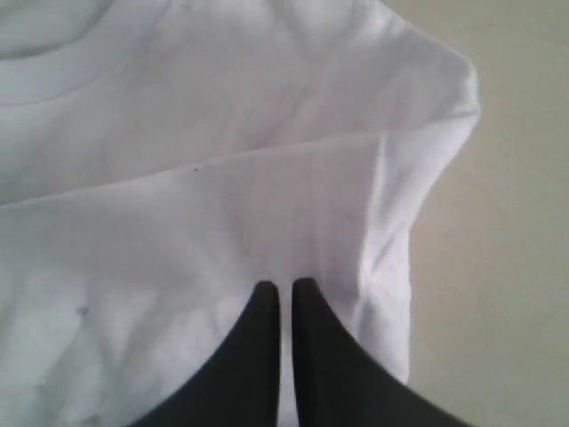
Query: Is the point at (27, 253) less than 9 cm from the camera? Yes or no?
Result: No
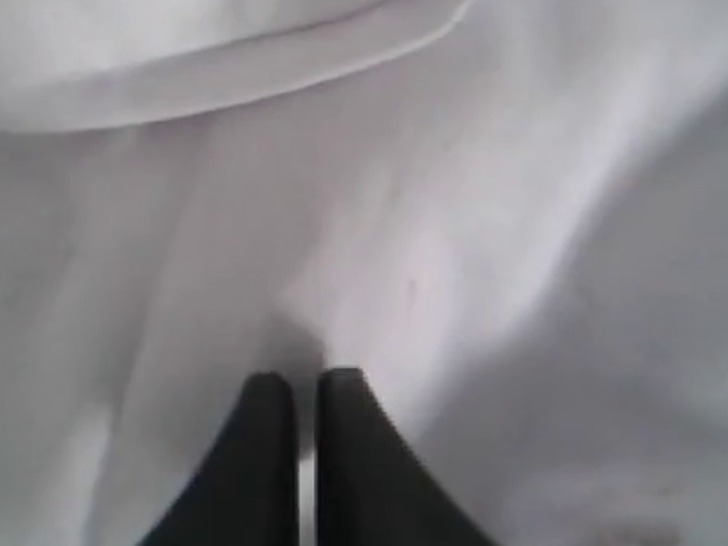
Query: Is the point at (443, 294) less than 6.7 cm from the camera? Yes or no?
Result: No
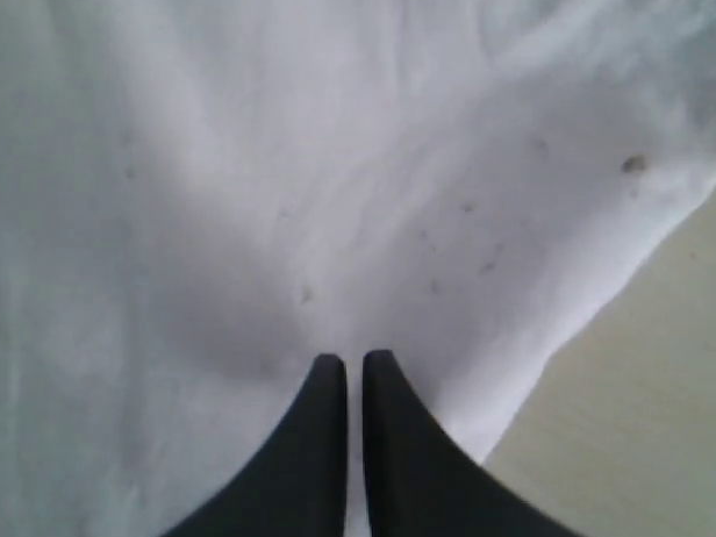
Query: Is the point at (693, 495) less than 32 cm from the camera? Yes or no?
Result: Yes
